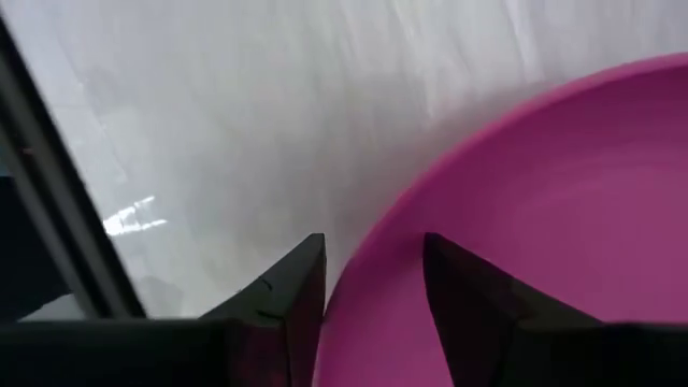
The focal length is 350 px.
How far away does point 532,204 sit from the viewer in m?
0.116

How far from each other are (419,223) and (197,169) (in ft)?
0.273

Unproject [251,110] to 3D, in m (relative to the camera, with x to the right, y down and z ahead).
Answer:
(-0.033, -0.030, 0.122)

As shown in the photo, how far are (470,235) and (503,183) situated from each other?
0.067 feet

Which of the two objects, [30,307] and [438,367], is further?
[30,307]

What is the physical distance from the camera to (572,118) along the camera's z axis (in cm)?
10.5

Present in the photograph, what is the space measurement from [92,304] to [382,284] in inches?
5.06

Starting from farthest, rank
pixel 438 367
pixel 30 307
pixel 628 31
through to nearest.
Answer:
1. pixel 30 307
2. pixel 438 367
3. pixel 628 31

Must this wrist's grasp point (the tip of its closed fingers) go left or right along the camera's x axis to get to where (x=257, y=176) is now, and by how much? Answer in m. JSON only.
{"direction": "left", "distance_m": 0.042}

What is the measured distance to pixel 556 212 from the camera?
4.59 inches

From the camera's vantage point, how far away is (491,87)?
0.111 m

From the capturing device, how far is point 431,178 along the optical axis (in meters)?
0.108

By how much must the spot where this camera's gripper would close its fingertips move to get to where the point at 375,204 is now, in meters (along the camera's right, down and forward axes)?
(0.001, -0.015, 0.017)

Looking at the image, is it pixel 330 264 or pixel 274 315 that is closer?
pixel 274 315

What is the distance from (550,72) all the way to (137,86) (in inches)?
5.52

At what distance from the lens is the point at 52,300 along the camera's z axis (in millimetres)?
153

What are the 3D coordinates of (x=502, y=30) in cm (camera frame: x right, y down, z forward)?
(4.9, -5.1, 10.7)

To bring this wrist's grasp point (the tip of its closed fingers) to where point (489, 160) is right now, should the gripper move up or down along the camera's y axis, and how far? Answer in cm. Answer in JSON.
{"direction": "up", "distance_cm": 2.9}

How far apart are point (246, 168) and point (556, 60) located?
108 millimetres

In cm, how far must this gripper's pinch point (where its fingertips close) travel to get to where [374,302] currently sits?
1.9

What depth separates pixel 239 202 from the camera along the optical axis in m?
0.132

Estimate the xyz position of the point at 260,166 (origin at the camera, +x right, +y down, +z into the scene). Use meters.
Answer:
(-0.030, -0.011, 0.127)

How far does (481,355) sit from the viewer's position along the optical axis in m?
0.071

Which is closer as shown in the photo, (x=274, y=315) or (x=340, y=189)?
(x=274, y=315)

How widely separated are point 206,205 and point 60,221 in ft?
0.214

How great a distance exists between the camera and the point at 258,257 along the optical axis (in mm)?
136

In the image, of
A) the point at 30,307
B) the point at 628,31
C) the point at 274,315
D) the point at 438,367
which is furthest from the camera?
the point at 30,307
